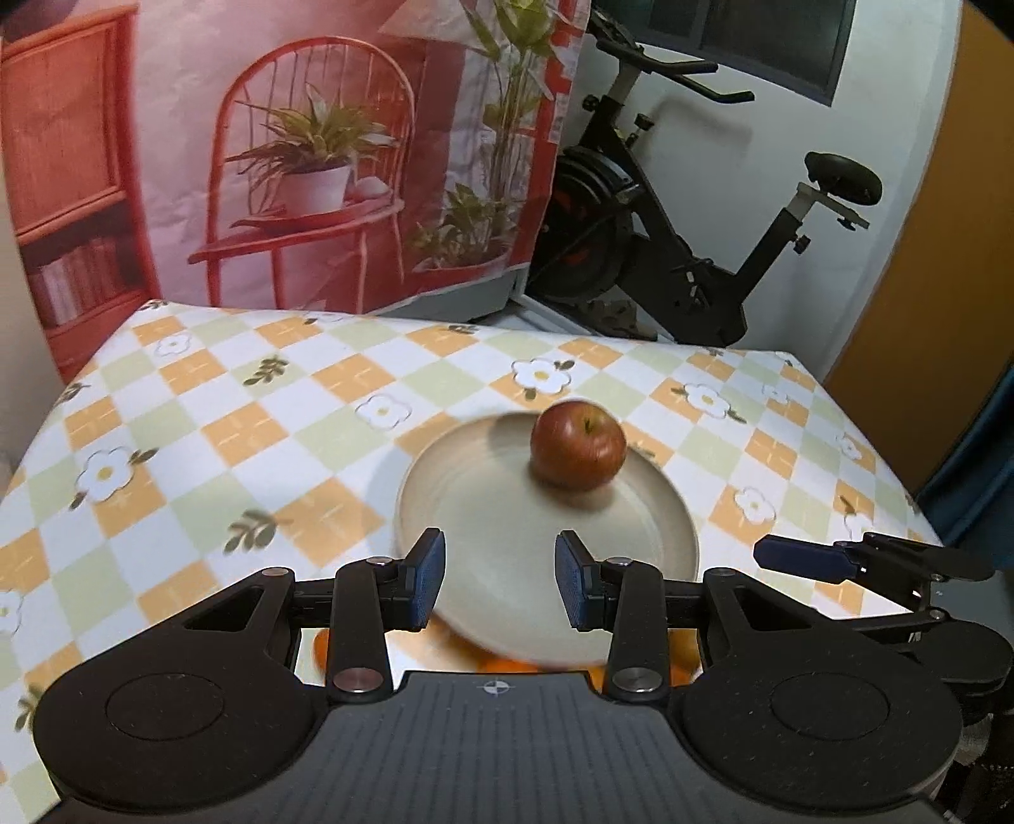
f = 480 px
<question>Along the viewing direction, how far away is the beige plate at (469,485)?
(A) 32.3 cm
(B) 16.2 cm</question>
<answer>A</answer>
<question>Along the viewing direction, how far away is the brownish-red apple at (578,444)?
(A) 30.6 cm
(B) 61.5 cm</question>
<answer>A</answer>
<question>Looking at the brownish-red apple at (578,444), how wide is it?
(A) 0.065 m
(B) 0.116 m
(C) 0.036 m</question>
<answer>A</answer>
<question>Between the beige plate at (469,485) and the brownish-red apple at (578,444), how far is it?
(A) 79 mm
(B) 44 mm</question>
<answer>A</answer>
